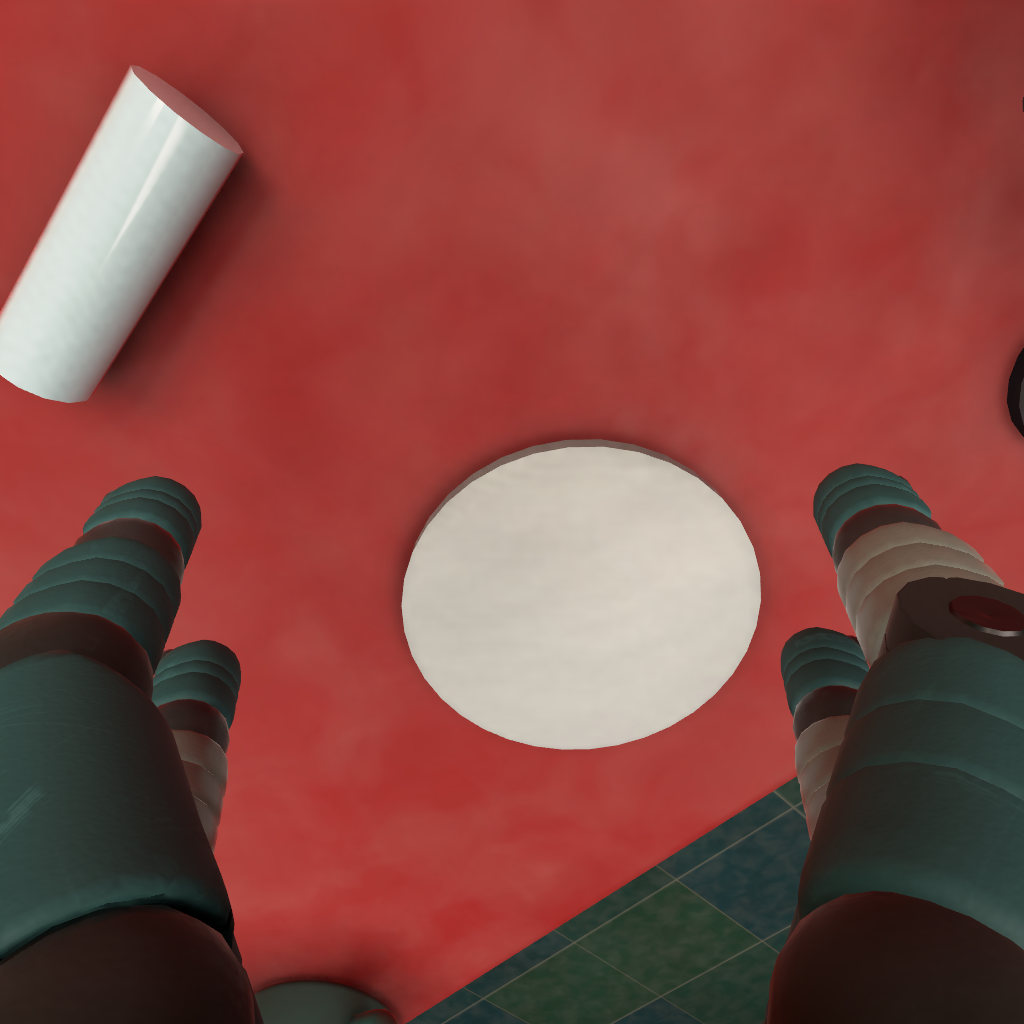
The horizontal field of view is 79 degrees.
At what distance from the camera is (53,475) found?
196 mm

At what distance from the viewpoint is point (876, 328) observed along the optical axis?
17.7 centimetres

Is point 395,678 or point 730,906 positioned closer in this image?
point 395,678

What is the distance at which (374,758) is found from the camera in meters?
0.246

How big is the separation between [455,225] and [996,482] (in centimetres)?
18.4

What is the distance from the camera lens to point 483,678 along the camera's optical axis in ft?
0.709

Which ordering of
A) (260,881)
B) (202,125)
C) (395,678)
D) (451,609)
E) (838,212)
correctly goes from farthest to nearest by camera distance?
(260,881)
(395,678)
(451,609)
(838,212)
(202,125)

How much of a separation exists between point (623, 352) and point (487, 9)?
88 mm

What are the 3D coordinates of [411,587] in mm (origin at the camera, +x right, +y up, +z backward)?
(-33, -25, -203)

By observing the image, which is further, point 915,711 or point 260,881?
point 260,881

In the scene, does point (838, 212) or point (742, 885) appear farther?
point (742, 885)

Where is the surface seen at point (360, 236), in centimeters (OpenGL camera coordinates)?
(-4.1, 7.4, -16.8)

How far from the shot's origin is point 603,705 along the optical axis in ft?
0.724

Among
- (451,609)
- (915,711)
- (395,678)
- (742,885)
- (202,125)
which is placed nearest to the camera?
(915,711)

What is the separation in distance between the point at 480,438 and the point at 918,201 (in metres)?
0.133

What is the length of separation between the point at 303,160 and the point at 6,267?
89 millimetres

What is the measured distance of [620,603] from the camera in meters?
0.201

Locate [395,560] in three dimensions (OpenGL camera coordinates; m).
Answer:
(-0.039, -0.016, -0.209)

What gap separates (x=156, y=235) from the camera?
0.488 feet

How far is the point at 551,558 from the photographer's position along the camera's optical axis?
0.640 ft

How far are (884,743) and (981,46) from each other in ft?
0.595

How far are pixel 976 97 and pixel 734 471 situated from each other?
0.356ft

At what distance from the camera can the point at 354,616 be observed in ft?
0.717
